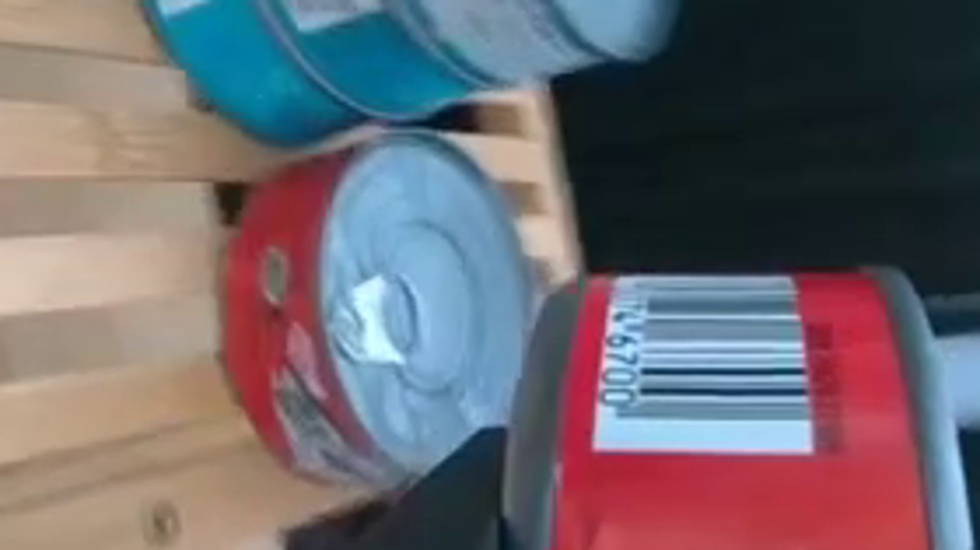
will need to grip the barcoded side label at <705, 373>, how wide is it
I'd say 0.6 in.
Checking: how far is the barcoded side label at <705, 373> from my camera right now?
It's roughly 3.6 in from the lens.
